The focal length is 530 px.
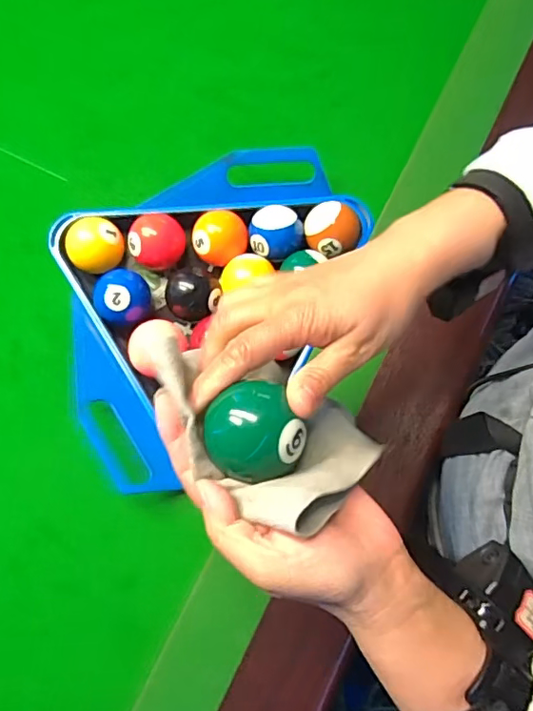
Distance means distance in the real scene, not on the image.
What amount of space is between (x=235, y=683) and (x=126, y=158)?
537 mm

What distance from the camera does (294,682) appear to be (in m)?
0.45

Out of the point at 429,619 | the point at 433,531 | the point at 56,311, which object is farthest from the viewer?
the point at 56,311

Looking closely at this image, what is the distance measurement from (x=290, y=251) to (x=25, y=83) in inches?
15.13

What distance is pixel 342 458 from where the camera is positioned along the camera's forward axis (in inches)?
11.69

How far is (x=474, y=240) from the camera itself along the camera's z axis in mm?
304

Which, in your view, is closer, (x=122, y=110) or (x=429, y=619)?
(x=429, y=619)

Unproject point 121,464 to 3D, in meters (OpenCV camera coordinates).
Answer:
(-0.134, 0.101, 0.489)

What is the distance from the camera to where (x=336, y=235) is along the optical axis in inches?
20.53

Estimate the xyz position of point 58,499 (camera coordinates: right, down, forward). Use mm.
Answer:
(-203, 141, 519)

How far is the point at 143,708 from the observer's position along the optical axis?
1.424 ft

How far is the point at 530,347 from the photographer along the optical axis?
442 mm

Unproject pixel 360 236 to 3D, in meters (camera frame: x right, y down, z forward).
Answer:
(0.094, -0.118, 0.530)

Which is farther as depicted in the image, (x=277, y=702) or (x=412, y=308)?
(x=277, y=702)

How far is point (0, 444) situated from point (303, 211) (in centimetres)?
38.7

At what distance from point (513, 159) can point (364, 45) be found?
38.4 centimetres

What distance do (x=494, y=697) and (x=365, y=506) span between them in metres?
0.10

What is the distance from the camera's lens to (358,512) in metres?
0.28

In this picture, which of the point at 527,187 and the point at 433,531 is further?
the point at 433,531

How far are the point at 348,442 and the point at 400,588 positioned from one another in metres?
0.08

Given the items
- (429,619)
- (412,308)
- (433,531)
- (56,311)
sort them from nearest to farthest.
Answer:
(429,619) < (412,308) < (433,531) < (56,311)

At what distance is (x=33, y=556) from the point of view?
0.50 m

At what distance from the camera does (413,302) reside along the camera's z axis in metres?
0.30
